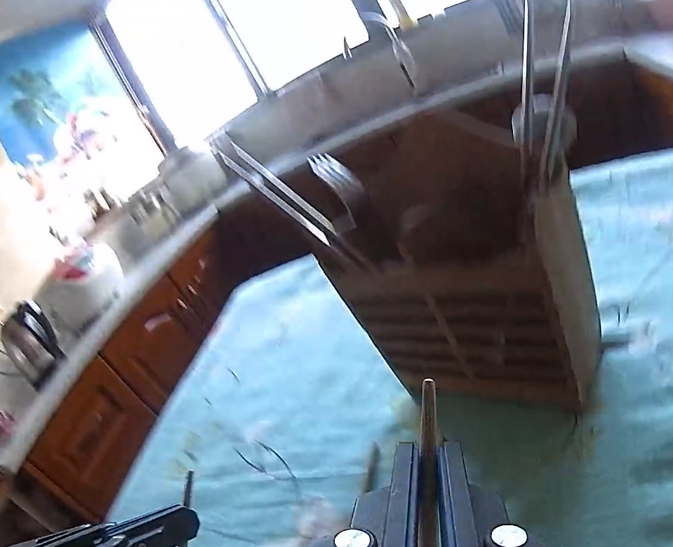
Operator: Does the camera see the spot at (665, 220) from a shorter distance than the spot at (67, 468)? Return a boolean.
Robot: true
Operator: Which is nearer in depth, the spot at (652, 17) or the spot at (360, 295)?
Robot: The spot at (360, 295) is closer.
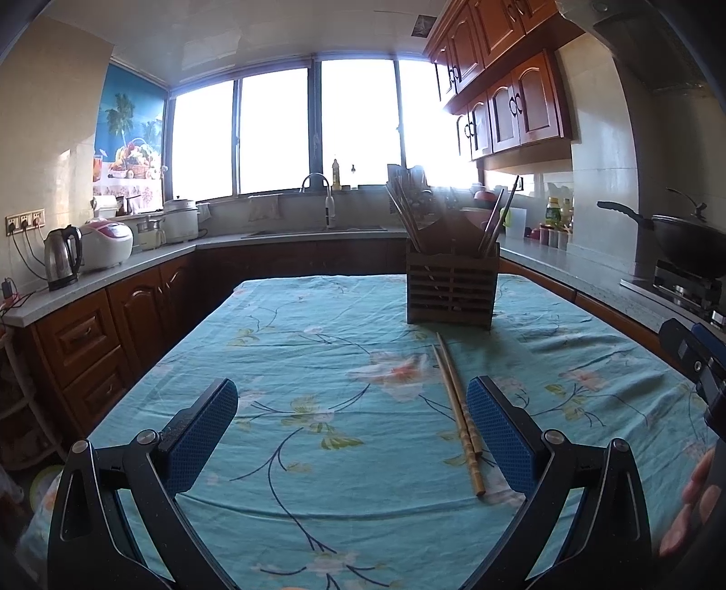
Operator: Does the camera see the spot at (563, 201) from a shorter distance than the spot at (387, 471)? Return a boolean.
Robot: false
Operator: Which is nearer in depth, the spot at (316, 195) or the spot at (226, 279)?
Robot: The spot at (226, 279) is closer.
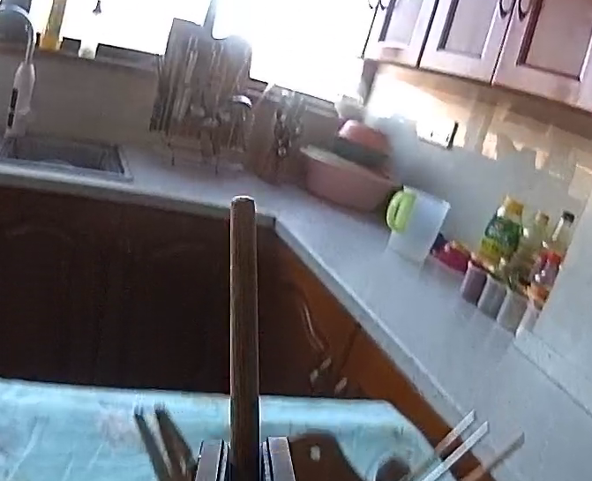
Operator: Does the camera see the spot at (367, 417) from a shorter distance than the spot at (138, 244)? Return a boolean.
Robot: true
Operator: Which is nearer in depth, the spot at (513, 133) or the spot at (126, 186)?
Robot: The spot at (126, 186) is closer.
